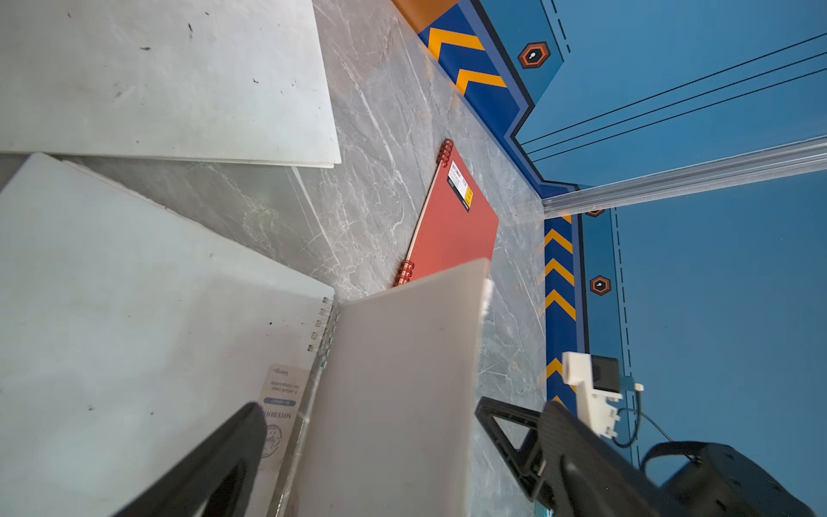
Still short of the red-orange notebook at x=455, y=234 after the jaws advance 20 cm straight ahead?
yes
Exercise: find the lateral displacement from the fingertips to the label at x=458, y=182. Measure in cm. No need to be exact.
right: 8
Along the approach direction, how far must the gripper still advance to reach the label at x=458, y=182? Measure in cm. No need to be exact. Digits only.
38
Is the red-orange notebook at x=455, y=234 sitting left or right of the fingertips?
right
